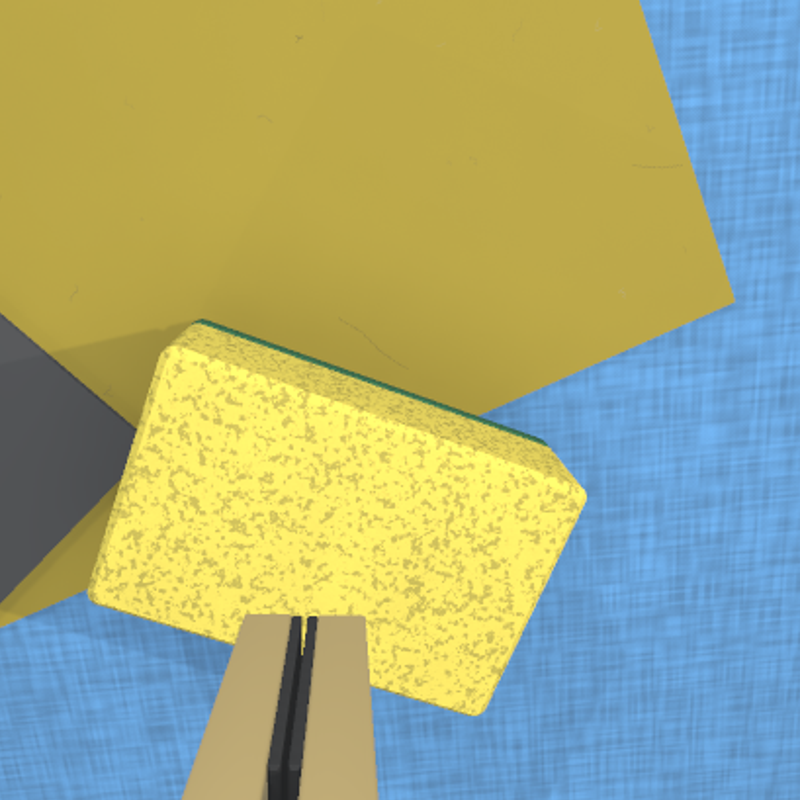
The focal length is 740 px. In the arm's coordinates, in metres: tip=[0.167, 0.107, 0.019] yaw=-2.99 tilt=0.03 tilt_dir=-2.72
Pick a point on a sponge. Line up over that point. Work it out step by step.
Sponge: pixel (333, 513)
Going straight down, the gripper lands at: (313, 556)
Error right in the picture: about 0.005 m
Error up in the picture: about 0.011 m
Picture right, in the arm's axes = (cos(yaw), sin(yaw)) = (cos(-2.99), sin(-2.99)) = (-0.989, -0.151)
Picture up, in the arm's axes = (-sin(yaw), cos(yaw)) = (0.151, -0.989)
Move = error right * picture right + error up * picture up = 0.005 * (-0.989, -0.151) + 0.011 * (0.151, -0.989) = (-0.003, -0.012) m
New position = tip + move = (0.167, 0.107) + (-0.003, -0.012) = (0.164, 0.095) m
Distance to move = sqrt((-0.003)^2 + (-0.012)^2) = 0.012 m
Lined up already (within 0.02 m)? 0.012 < 0.02, so yes
